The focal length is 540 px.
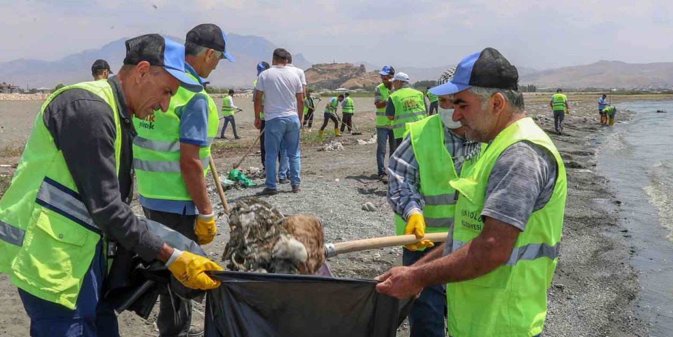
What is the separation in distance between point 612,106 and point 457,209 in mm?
36128

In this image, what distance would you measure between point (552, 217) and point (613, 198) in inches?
399

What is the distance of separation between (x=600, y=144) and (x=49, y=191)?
2360cm

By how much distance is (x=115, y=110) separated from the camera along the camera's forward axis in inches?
86.5

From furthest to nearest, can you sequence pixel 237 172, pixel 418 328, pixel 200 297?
1. pixel 237 172
2. pixel 418 328
3. pixel 200 297

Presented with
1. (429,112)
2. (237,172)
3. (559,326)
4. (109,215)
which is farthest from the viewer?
(429,112)

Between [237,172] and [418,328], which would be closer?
[418,328]

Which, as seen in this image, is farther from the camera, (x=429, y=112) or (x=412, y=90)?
(x=429, y=112)

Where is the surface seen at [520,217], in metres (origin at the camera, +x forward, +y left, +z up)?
(1.91, -0.65, -0.17)

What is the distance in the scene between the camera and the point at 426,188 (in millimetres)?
3267

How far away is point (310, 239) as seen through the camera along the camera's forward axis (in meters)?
2.64

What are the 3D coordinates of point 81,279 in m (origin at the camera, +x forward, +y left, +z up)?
(2.17, 1.02, -0.45)

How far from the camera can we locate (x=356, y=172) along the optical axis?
1119cm

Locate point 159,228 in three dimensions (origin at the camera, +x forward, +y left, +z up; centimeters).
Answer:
(247, 81, -27)

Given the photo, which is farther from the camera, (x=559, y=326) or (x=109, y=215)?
(x=559, y=326)

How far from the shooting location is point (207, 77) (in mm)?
3780

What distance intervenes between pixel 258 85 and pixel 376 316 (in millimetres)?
6056

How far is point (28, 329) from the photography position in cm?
405

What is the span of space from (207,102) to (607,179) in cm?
1260

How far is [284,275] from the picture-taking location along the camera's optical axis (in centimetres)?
223

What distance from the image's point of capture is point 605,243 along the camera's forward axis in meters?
7.59

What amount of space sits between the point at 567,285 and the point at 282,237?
436 cm

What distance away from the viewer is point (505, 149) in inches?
78.9
